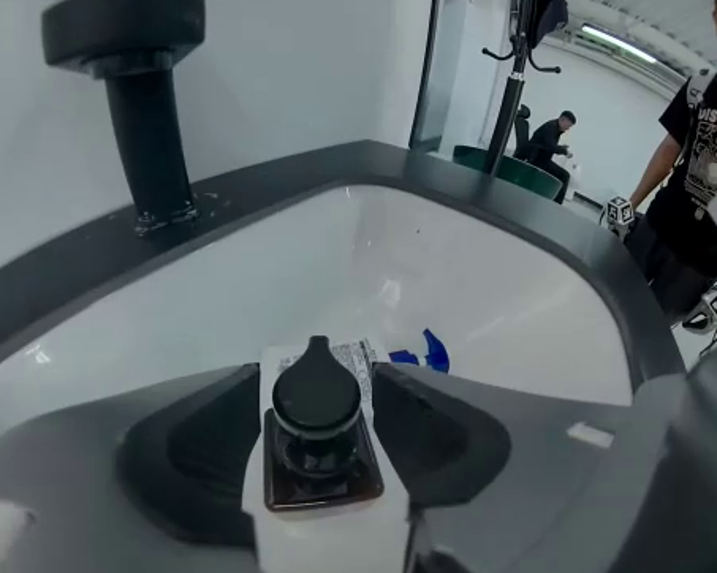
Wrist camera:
Operator: Tell me by how much the spot at pixel (361, 342) is farther from the camera than the spot at pixel (155, 146).
A. 1.3 centimeters B. 11.5 centimeters C. 5.6 centimeters D. 2.7 centimeters
Robot: B.
Operator: Give the depth of the blue cap near (437, 355) relative to the camera.
A. 48.0 centimeters B. 198.8 centimeters C. 97.7 centimeters D. 23.6 centimeters
Robot: D.
Operator: Quick one: depth of the spot at pixel (265, 159)?
A. 45.6 centimeters B. 24.8 centimeters C. 84.0 centimeters
Robot: B.
Operator: How far does the camera sit from the spot at pixel (328, 409)?
A. 3.6 centimeters B. 5.6 centimeters C. 13.1 centimeters D. 8.5 centimeters
Robot: D.
